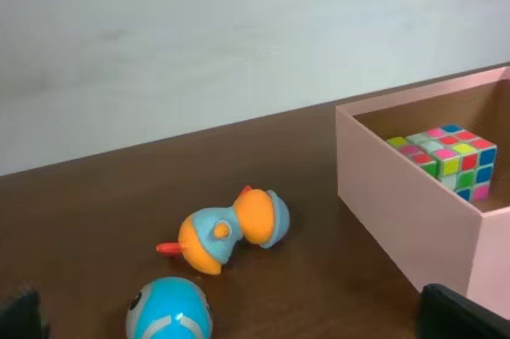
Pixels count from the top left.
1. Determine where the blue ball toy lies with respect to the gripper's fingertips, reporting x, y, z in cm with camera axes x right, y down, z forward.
-4.1, 6.1, 15.4
